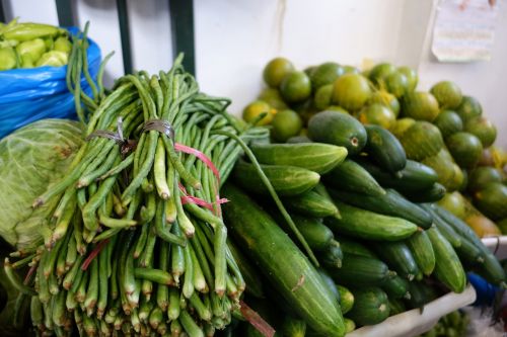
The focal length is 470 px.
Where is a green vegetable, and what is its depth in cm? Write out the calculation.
Position in the image: (300, 155)
Opposite edges: (251, 151), (344, 158)
Apparent size = sqrt((344 - 251)**2 + (158 - 151)**2) = 93 px
True size ~ 12.9 cm
Distance = focal length * true size / apparent size = 470 * 12.9 / 93 = 65.2 cm
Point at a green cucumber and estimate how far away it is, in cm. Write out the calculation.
Position in the image: (388, 205)
Opposite edges: (332, 193), (432, 218)
Apparent size = sqrt((432 - 332)**2 + (218 - 193)**2) = 103 px
True size ~ 15.4 cm
Distance = focal length * true size / apparent size = 470 * 15.4 / 103 = 70.3 cm
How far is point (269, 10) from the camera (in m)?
1.137
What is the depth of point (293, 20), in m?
1.193
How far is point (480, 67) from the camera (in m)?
1.441
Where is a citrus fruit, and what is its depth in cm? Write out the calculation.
Position in the image: (422, 141)
Opposite edges: (403, 145), (441, 135)
Apparent size = sqrt((441 - 403)**2 + (145 - 135)**2) = 39 px
True size ~ 8.2 cm
Distance = focal length * true size / apparent size = 470 * 8.2 / 39 = 98.8 cm
